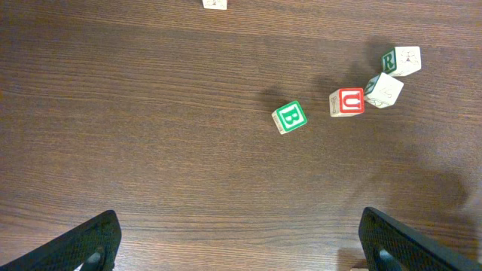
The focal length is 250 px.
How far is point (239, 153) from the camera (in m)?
0.318
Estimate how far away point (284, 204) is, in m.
0.314
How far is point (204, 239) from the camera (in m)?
0.309
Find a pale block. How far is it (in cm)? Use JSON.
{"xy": [401, 59], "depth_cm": 29.9}
